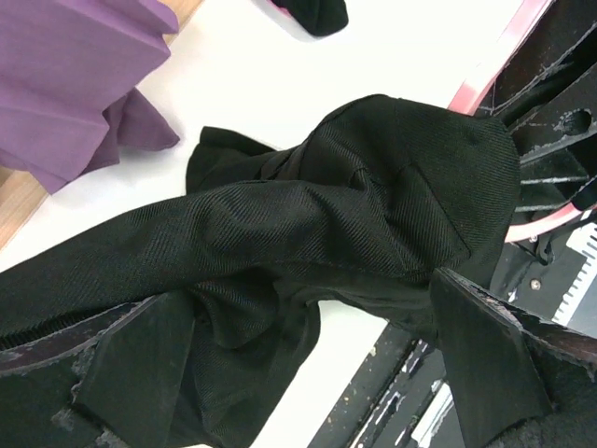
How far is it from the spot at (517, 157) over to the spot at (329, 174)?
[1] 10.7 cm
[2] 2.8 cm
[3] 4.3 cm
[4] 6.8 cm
4
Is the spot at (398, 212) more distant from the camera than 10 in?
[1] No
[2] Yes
1
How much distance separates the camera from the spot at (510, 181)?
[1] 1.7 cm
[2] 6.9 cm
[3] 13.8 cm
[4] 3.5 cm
3
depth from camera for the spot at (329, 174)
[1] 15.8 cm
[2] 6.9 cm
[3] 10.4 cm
1
